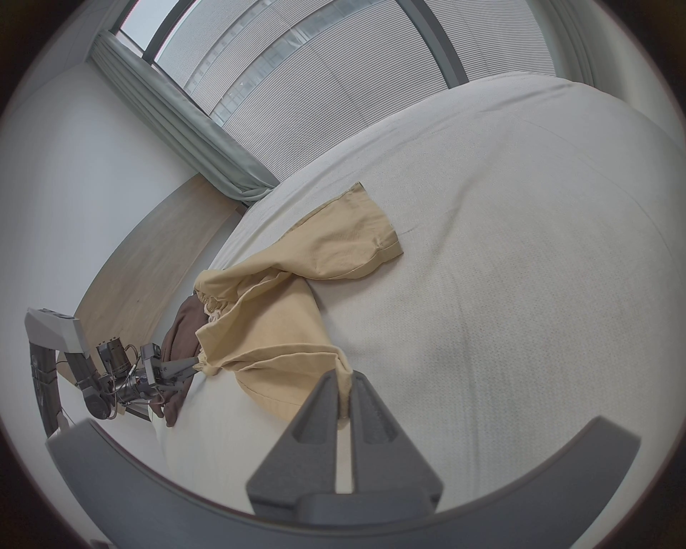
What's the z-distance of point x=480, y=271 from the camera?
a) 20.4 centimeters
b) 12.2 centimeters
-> b) 12.2 centimeters
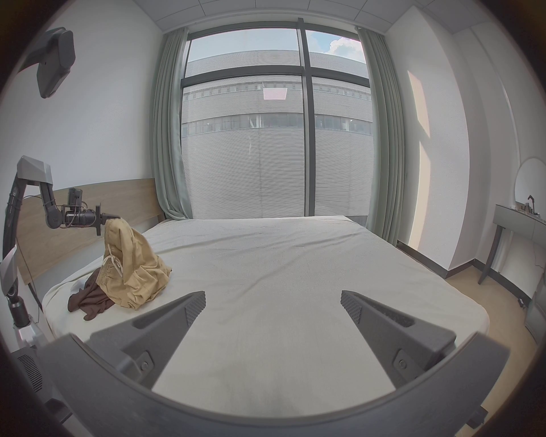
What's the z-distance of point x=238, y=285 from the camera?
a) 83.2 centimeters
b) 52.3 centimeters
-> b) 52.3 centimeters
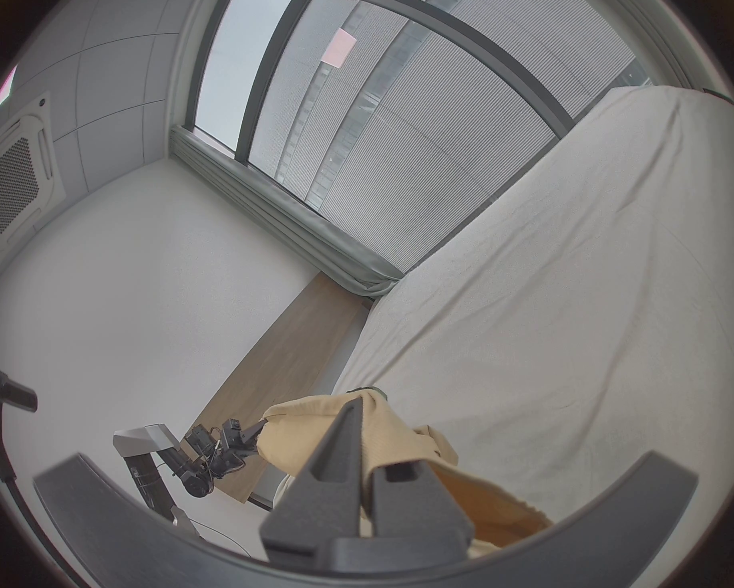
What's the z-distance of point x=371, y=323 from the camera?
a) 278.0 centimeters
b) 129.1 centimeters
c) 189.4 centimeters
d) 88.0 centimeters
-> b) 129.1 centimeters
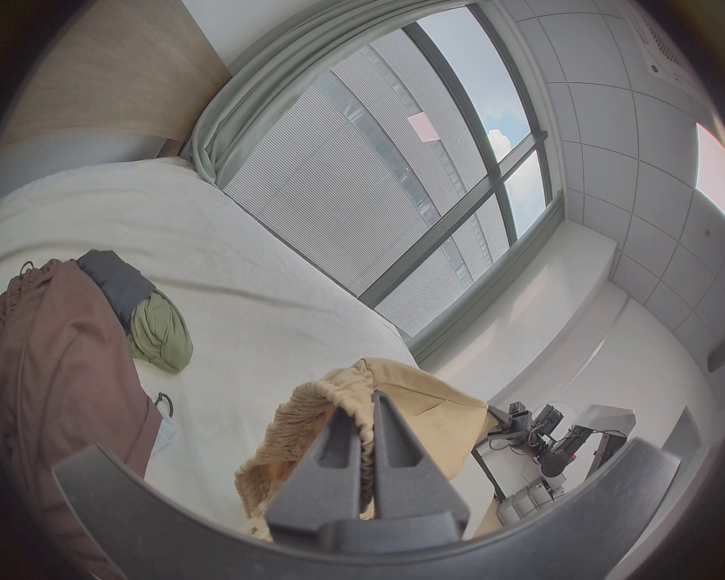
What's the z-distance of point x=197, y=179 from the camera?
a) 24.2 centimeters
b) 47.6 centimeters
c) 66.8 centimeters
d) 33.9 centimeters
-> c) 66.8 centimeters
